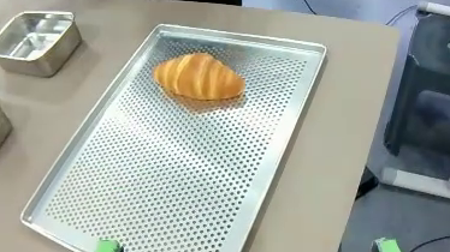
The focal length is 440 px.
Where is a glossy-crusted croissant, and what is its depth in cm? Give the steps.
Location: (200, 78)
Edge pixels: (197, 52), (200, 102)
Span in pixels = sqrt((200 - 197)**2 + (102 - 52)**2) = 50 px
Actual span ~ 7.1 cm
Depth = focal length * actual span / span in pixels = 440 * 7.1 / 50 = 62.5 cm
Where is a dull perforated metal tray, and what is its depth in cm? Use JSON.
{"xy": [175, 191], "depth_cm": 53.3}
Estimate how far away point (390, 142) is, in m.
1.531
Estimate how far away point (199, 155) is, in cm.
56.1
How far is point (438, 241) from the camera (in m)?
1.284
